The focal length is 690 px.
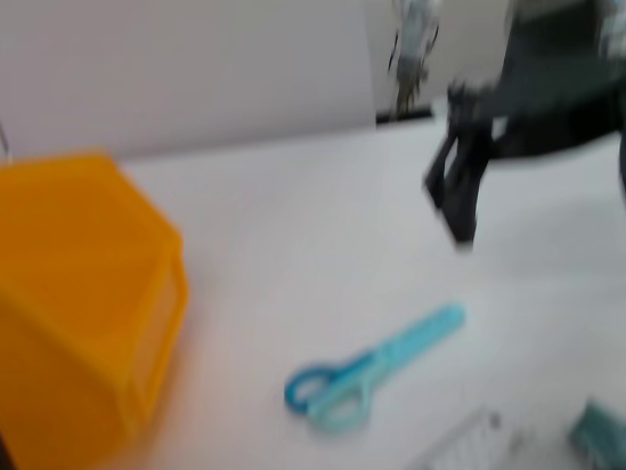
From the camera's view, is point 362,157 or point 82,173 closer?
point 82,173

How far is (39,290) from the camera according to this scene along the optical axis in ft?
1.433

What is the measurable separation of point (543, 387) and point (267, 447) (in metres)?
0.144

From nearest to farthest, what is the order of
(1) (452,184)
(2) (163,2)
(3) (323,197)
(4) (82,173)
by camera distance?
(1) (452,184), (4) (82,173), (3) (323,197), (2) (163,2)

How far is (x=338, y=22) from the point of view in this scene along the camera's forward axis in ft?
2.334

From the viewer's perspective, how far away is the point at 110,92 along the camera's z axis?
2.428 feet

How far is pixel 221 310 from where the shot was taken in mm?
463

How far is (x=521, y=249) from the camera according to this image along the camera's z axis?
0.475 m

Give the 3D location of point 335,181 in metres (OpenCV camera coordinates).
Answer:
(0.020, -0.047, 0.614)

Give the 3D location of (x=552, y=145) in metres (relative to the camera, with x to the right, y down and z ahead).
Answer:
(0.123, -0.046, 0.359)

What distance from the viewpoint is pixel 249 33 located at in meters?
0.714

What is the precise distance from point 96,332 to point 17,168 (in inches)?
4.44

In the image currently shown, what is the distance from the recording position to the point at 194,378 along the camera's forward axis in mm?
406

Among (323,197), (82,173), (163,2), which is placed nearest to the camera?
(82,173)

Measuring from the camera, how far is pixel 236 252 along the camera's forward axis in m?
0.529

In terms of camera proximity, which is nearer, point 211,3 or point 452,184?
point 452,184

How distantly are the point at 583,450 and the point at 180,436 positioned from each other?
19.7 cm

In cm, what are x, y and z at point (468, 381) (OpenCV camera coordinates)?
(8.2, 7.8, 36.9)

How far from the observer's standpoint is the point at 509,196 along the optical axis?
543mm

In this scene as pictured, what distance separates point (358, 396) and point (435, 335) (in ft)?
0.207

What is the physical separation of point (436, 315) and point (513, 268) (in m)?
0.077

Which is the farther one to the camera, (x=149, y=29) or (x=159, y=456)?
(x=149, y=29)
